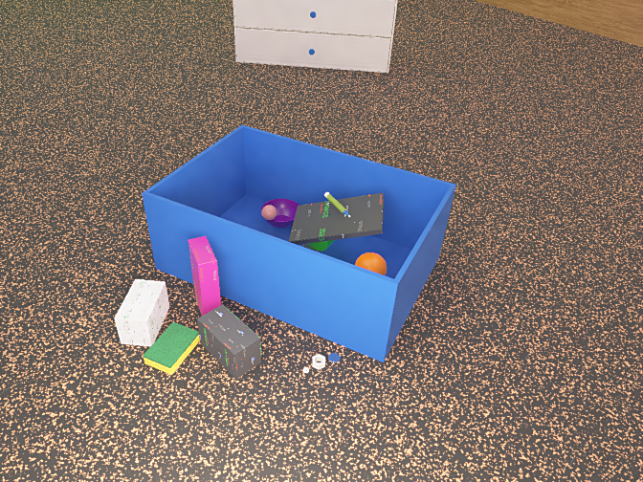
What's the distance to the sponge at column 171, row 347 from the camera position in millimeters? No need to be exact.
1092 mm.
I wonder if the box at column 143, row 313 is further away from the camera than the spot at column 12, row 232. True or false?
False.
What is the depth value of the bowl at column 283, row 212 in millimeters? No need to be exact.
1512 mm.
